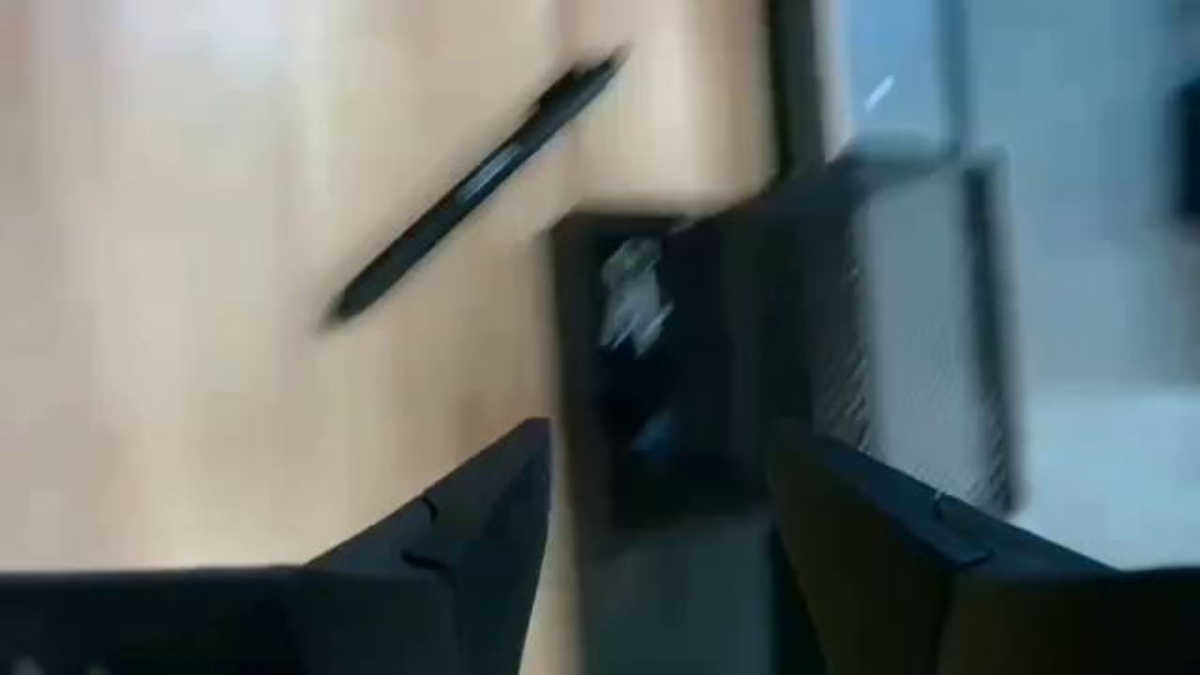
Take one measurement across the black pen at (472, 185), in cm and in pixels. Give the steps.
Actual span ~ 14.7 cm
Opposite edges: (327, 320), (617, 51)
Span in pixels = sqrt((617 - 327)**2 + (320 - 51)**2) = 396 px
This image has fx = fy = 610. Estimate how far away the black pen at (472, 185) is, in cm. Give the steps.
Distance = focal length * actual span / span in pixels = 610 * 14.7 / 396 = 22.6 cm
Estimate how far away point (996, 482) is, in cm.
17.0
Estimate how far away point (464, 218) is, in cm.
20.9
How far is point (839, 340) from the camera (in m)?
0.165
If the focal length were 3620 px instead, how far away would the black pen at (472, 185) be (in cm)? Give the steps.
Distance = focal length * actual span / span in pixels = 3620 * 14.7 / 396 = 134.4 cm
